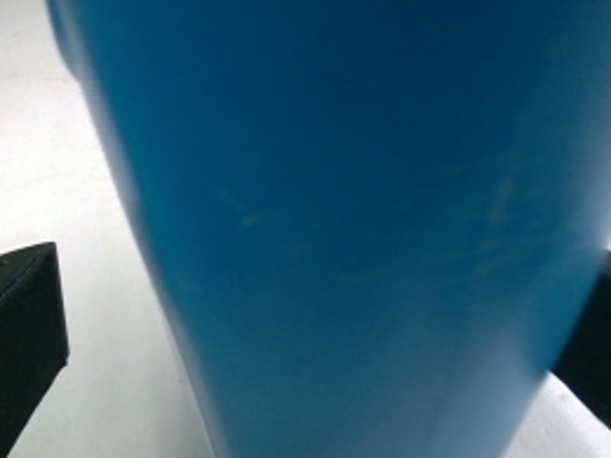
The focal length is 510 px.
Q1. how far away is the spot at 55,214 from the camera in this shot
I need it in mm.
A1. Approximately 204 millimetres.

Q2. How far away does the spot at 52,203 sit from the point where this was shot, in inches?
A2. Approximately 8.2 inches.

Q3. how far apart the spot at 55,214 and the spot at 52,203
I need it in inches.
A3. Approximately 0.3 inches.

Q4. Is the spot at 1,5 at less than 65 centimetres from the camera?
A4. Yes.

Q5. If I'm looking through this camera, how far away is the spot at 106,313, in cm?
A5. Approximately 17.1 centimetres.

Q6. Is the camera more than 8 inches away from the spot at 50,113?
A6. Yes.

